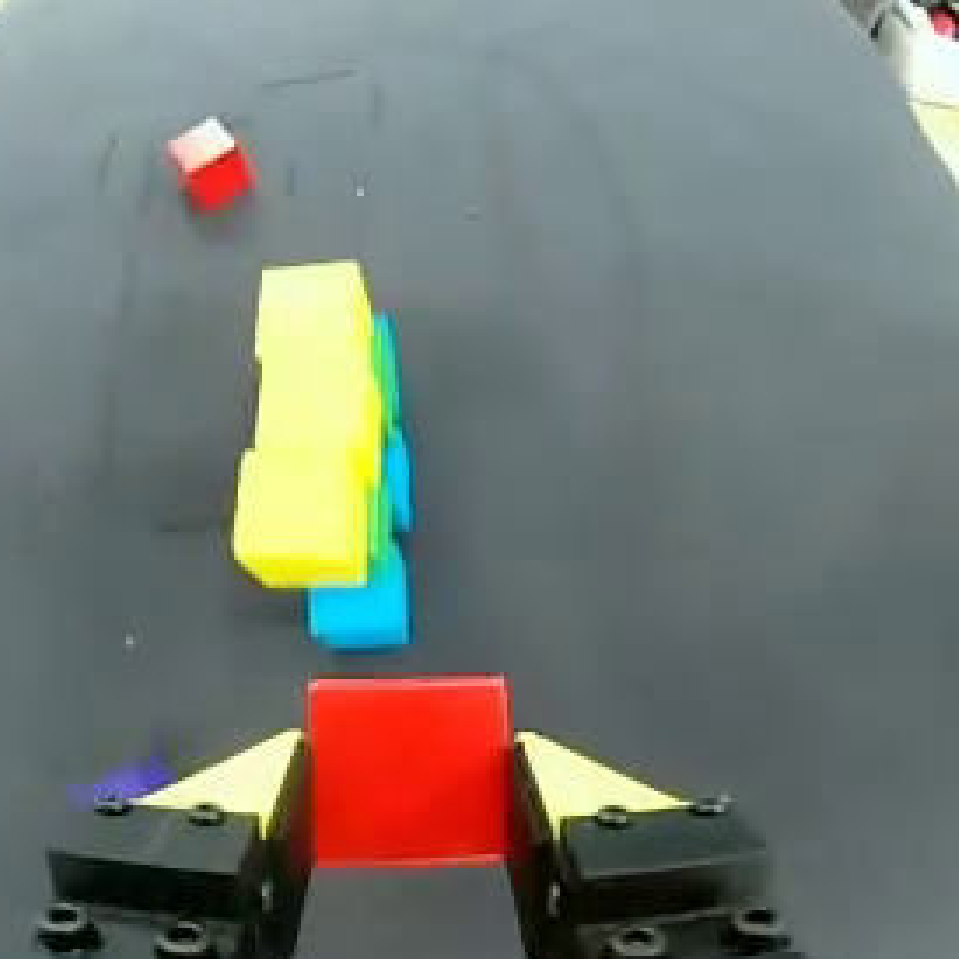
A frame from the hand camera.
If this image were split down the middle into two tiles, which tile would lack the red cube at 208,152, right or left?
right

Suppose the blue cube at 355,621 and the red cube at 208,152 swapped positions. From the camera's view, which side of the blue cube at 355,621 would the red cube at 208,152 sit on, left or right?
right

